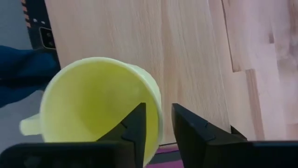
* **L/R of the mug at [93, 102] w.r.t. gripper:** left
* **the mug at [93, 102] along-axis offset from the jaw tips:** 0.03 m
